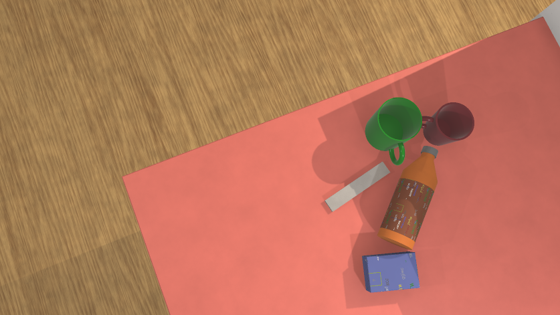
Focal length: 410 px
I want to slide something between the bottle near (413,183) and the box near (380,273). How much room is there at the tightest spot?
0.2 in
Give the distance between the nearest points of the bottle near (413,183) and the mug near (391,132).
0.6 in
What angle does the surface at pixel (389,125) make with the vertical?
90 degrees
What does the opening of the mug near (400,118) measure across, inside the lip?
3.1 in
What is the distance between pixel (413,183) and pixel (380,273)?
6.9 in
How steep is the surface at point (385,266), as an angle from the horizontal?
0 degrees
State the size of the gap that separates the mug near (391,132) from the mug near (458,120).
0.3 in
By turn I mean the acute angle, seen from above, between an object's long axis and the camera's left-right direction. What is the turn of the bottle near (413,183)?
66 degrees
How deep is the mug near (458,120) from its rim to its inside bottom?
3.0 in
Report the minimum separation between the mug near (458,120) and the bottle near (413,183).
0.8 in
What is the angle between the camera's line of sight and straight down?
11 degrees
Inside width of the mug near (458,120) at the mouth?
2.6 in
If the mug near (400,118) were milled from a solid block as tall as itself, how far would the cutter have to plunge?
3.7 in
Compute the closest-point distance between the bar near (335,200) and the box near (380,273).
4.0 in
